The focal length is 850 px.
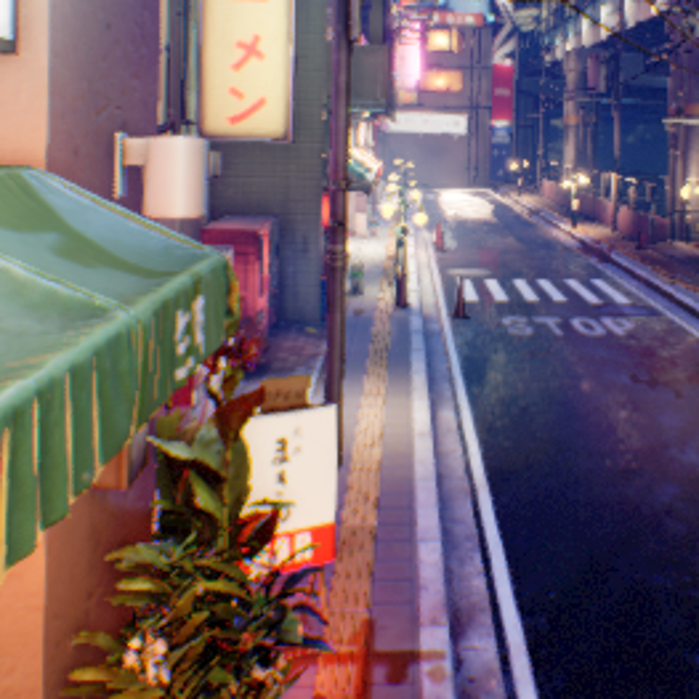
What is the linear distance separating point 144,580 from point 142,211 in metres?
1.92

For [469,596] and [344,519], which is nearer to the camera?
[469,596]

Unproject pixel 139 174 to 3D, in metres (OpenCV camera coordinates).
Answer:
(-1.14, -1.01, 4.87)

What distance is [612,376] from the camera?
1407cm

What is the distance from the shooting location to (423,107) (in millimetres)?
60545

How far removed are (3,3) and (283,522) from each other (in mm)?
4308

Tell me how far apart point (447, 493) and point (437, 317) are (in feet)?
29.4

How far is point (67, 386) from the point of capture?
2062 mm

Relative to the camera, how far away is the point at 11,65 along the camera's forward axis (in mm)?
3587

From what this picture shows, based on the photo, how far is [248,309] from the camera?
579 inches

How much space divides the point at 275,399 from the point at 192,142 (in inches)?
102

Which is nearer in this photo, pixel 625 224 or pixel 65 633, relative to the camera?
pixel 65 633

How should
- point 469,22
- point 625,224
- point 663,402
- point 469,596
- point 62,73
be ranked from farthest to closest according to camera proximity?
point 469,22 → point 625,224 → point 663,402 → point 469,596 → point 62,73

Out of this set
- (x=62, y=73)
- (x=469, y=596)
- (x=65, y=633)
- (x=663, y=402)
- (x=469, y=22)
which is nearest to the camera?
(x=62, y=73)

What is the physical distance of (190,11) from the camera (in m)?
12.7

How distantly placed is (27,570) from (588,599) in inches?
199

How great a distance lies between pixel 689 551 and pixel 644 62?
4560cm

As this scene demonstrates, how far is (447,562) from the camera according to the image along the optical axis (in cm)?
834

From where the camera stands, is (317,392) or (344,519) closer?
(344,519)

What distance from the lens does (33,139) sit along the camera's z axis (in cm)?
366

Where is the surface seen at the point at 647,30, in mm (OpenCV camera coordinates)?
(14799, -15833, 38677)

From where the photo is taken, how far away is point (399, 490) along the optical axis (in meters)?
9.41

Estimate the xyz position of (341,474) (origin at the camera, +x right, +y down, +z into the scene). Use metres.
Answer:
(-0.01, 1.27, 9.87)
